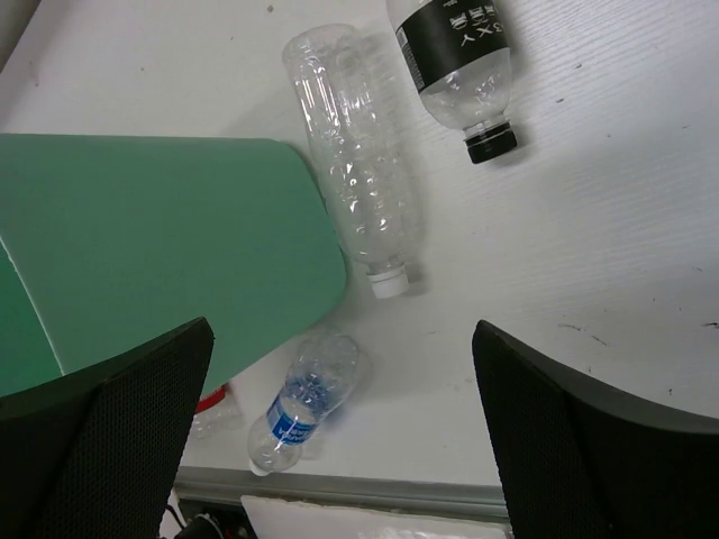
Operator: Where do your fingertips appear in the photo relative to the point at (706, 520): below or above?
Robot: above
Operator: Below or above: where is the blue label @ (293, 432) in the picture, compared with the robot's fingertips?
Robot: below
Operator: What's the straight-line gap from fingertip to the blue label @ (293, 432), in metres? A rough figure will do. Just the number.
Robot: 0.34
